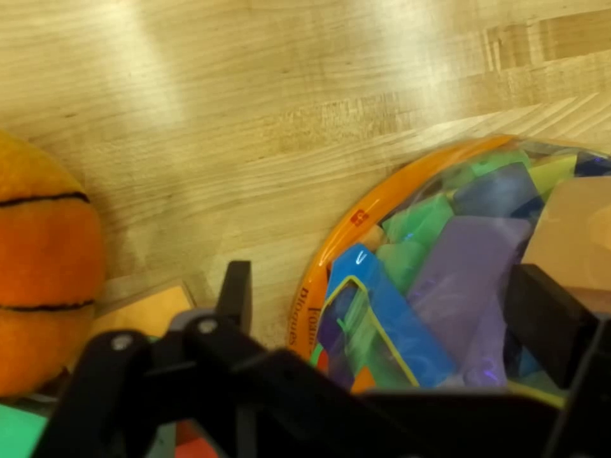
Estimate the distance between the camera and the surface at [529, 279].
5.8 inches
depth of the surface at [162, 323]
10.5 inches
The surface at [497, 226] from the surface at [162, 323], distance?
7.3 inches
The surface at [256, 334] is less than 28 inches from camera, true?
yep
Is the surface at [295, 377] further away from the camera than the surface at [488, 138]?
nope
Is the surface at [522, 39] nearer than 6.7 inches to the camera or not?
nope
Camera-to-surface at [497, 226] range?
8.2 inches
